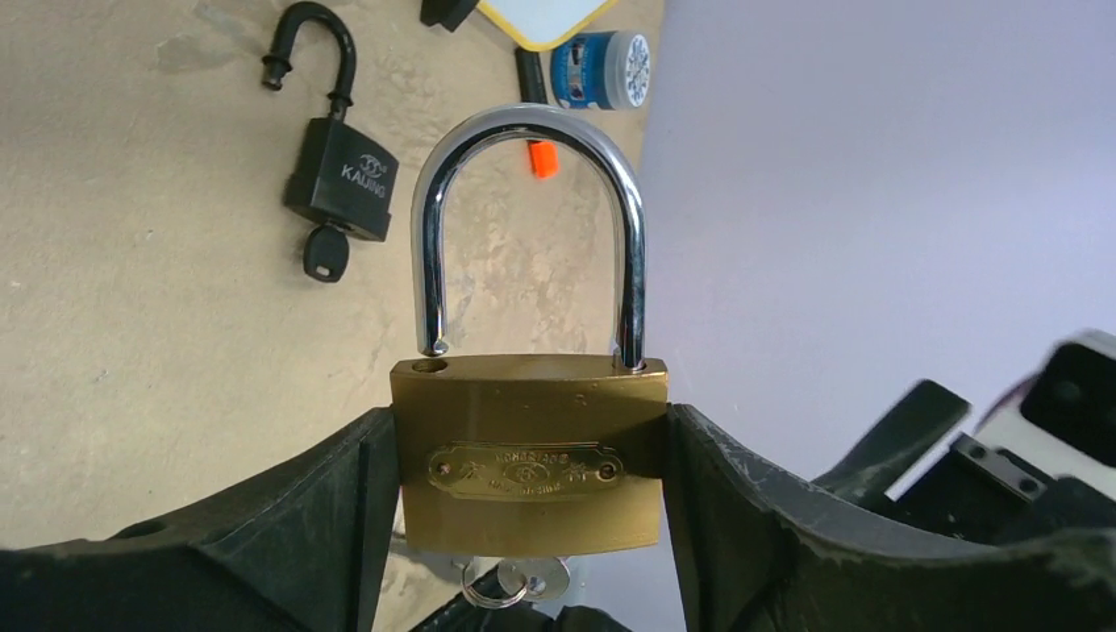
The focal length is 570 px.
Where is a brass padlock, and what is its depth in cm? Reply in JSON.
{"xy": [532, 431], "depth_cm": 13.5}
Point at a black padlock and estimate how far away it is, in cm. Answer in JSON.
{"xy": [342, 178], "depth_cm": 28.1}
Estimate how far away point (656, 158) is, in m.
0.767
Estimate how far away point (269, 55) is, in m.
0.255
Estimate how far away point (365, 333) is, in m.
0.351
